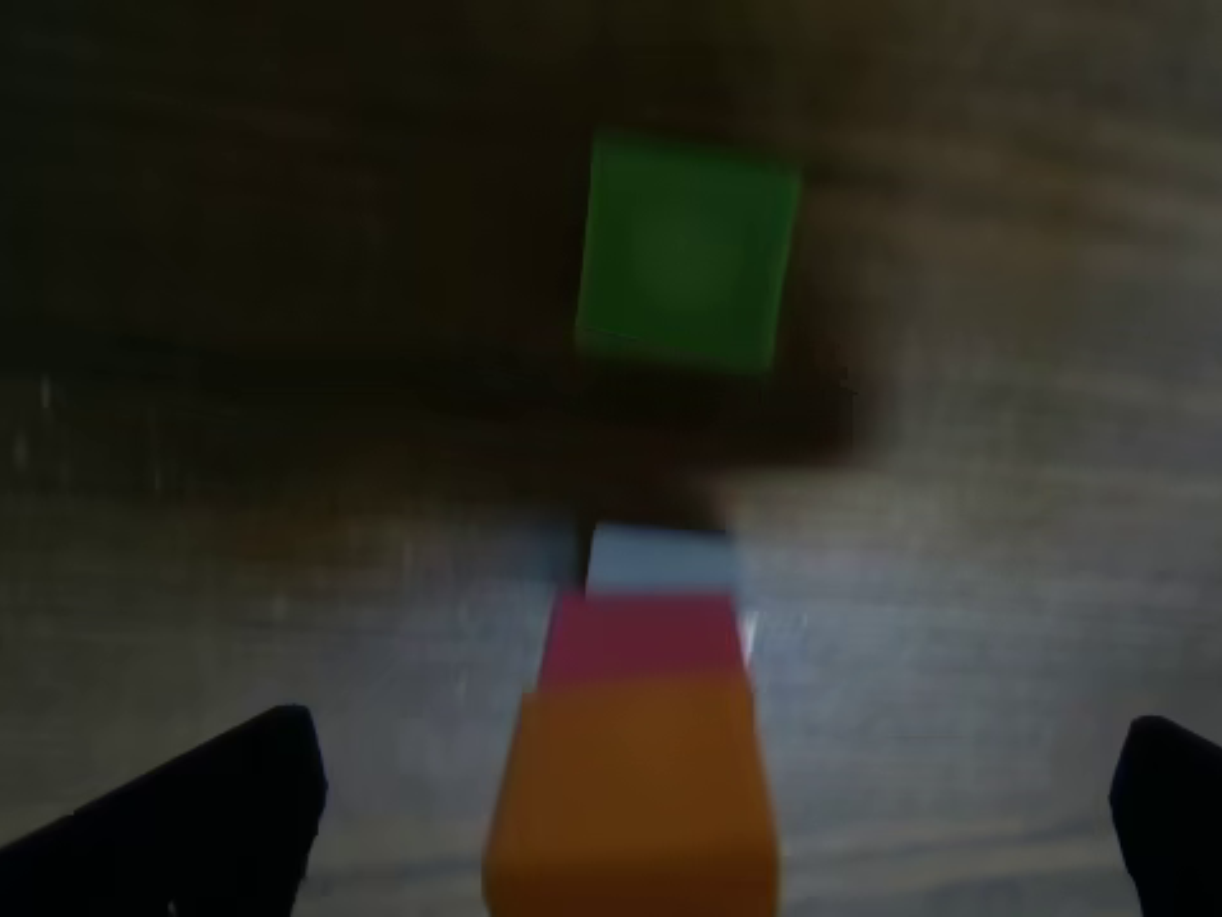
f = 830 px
### Tell me if the green cube at (693, 205) is wider than 0.045 m. Write 1 for yes and 0 for no.
0

